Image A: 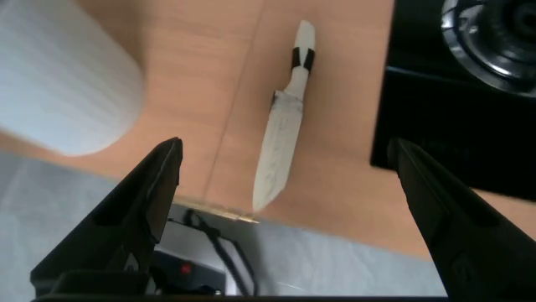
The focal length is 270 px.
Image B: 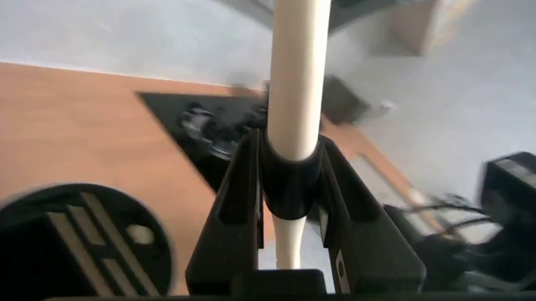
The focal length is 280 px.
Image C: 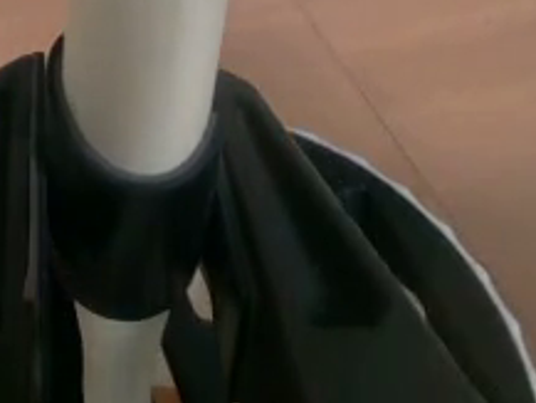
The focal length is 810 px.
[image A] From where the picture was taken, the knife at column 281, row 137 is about 360 millimetres away.
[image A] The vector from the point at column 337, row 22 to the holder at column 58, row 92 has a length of 377 millimetres.
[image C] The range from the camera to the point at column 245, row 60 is 519 millimetres.
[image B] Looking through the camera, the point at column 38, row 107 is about 476 millimetres away.
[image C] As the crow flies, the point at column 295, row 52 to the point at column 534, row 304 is 202 millimetres.
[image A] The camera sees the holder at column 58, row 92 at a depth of 264 millimetres.
